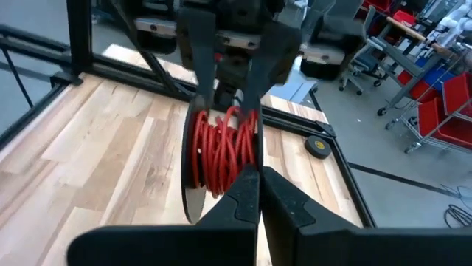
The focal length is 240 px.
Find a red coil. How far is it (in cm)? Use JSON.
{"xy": [228, 154], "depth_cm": 11.5}
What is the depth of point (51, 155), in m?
0.408
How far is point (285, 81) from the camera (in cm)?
19.3
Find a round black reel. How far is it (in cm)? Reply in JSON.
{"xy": [194, 193], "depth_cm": 11.8}
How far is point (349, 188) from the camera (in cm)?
62.8
